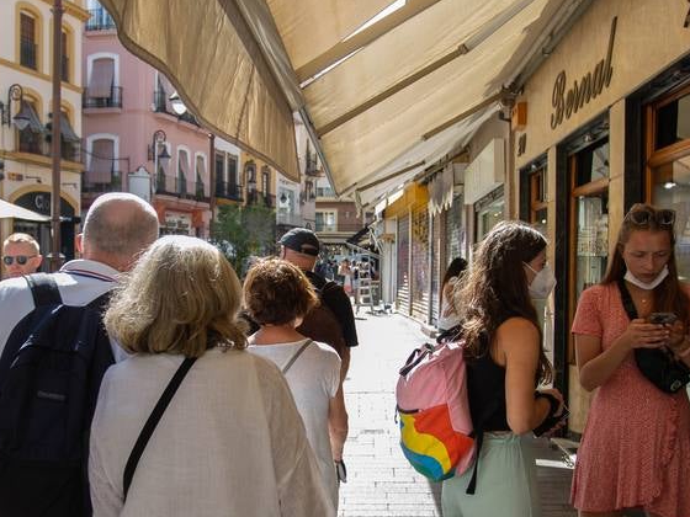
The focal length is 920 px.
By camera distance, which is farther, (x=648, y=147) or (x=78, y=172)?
(x=78, y=172)

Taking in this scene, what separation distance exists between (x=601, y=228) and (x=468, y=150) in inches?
307

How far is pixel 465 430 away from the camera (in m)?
3.14

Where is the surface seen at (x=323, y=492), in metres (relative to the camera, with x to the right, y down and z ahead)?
(-0.05, 0.57, 2.21)

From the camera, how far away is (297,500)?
7.19 ft

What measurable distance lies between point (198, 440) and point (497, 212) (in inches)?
441

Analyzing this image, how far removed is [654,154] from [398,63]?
74.0 inches

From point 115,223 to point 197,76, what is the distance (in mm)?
676

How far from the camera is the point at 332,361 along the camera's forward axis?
3790mm

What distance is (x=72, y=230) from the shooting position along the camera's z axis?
38492 mm

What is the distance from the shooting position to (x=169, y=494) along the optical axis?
2082mm

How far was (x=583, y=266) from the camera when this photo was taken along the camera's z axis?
869cm

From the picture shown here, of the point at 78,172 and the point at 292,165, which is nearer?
the point at 292,165

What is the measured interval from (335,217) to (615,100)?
6144 cm

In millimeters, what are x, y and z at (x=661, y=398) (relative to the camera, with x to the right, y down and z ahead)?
(1193, 537, 3568)

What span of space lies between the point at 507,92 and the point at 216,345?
29.8 ft

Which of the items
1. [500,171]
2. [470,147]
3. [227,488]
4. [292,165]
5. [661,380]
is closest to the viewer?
[227,488]

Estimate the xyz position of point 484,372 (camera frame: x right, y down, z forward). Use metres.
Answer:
(0.48, 0.40, 3.21)

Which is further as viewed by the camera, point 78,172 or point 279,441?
point 78,172

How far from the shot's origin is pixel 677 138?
616 cm

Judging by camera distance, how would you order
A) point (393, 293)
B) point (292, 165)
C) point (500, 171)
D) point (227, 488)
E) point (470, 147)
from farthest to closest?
point (393, 293) > point (470, 147) > point (500, 171) > point (292, 165) > point (227, 488)

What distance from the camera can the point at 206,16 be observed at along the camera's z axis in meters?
3.01

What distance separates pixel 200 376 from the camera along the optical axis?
6.97 ft
